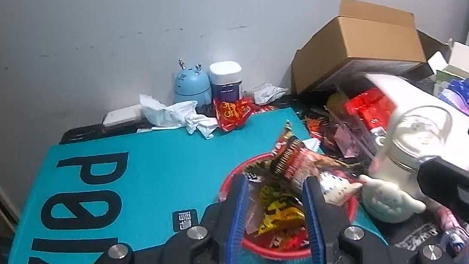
right or left: where does the red bowl at (272, 252) have to go to get to the cardboard box at (370, 37)?
right

If the robot picked up the red bowl at (272, 252) and set it down at the white-lidded jar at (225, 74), would the object move farther from the camera or closer to the camera?
farther

With the cardboard box at (370, 37) as the goal, is the required motion of the white-lidded jar to the left or to the right in the image?
right

Which way does the white-lidded jar have to go in the picture to reach the red bowl at (272, 252)? Up or down?
down

